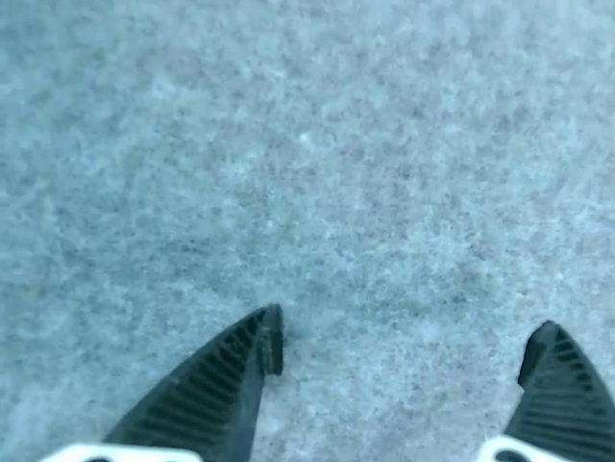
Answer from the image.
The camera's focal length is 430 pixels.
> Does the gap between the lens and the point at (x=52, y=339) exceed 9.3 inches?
No.
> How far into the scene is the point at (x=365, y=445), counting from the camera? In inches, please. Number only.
4.9
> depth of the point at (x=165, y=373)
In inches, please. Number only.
4.6
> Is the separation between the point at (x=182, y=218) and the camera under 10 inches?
Yes.
